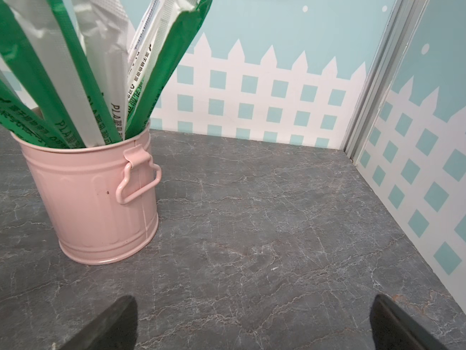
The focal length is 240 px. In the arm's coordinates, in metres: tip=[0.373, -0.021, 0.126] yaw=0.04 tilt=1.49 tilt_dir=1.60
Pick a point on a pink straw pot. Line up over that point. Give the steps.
Pink straw pot: at (96, 184)
Spot straight below the gripper: below the image
Error right in the image ≈ -0.117 m
Error up in the image ≈ 0.096 m
Image right, in the arm's axes = (cos(yaw), sin(yaw)) = (cos(0.04), sin(0.04)) = (0.999, 0.040)
Image up, in the arm's axes = (-sin(yaw), cos(yaw)) = (-0.040, 0.999)
Move = error right * image right + error up * image up = -0.117 * (0.999, 0.040) + 0.096 * (-0.040, 0.999) = (-0.121, 0.091) m
Goal = tip + move = (0.373, -0.021) + (-0.121, 0.091) = (0.252, 0.070) m
Distance to move = sqrt((-0.121)^2 + 0.091^2) = 0.151 m
Lined up already (within 0.02 m)? 0.151 >= 0.02, so no
